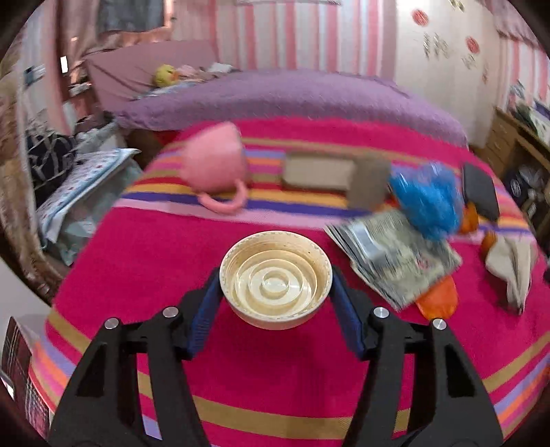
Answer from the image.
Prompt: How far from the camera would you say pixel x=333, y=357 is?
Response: 117 mm

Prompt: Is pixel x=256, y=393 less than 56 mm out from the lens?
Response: no

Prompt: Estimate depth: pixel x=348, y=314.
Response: 77 mm

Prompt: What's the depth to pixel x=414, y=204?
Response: 172 mm

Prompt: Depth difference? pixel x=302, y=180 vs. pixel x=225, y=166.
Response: 44 mm

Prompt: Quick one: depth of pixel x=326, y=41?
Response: 1899 mm

